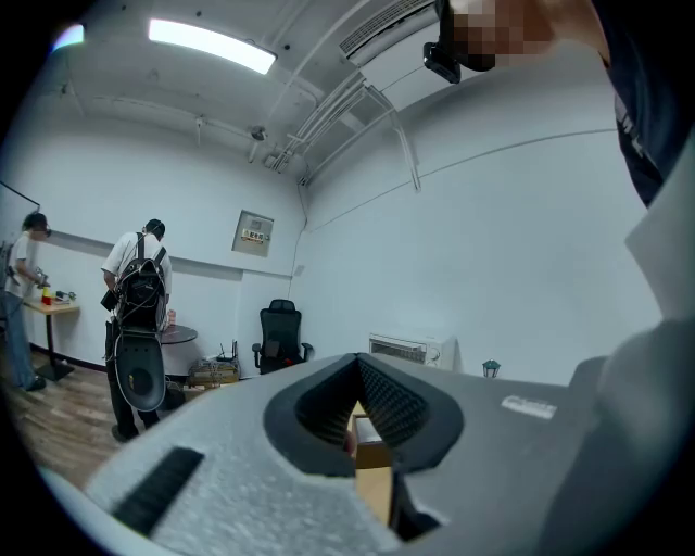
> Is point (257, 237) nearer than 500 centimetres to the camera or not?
Yes
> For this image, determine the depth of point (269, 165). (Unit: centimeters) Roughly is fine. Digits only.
205
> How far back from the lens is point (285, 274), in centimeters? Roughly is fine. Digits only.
220
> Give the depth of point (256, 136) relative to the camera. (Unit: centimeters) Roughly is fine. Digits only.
136
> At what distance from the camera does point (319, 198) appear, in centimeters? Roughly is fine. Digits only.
228
